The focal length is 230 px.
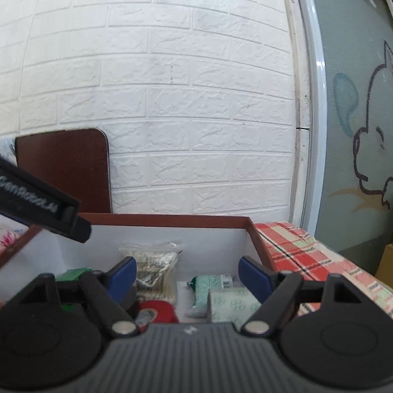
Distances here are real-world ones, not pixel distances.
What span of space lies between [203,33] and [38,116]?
0.403 metres

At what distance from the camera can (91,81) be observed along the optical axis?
0.381 metres

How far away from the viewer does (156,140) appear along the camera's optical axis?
453 millimetres

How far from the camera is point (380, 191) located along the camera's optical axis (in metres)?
0.722

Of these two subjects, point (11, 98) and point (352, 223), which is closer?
point (11, 98)

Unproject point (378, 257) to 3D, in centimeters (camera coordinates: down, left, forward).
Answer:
(29.4, -93.7, 84.4)

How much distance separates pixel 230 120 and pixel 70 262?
1.410ft

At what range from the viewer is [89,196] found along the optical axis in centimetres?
41.4

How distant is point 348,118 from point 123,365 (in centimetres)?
79.5

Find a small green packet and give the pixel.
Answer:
(210, 284)

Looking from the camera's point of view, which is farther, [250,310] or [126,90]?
[126,90]

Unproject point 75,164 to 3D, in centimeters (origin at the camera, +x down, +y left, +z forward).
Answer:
(-6.5, 23.5, 39.4)

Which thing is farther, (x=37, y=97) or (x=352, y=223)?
(x=352, y=223)

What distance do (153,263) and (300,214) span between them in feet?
1.595

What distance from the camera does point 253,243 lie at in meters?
0.243

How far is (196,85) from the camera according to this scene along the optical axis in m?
0.448

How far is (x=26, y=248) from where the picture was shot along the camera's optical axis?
210mm

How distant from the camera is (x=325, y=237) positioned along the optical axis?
650 millimetres
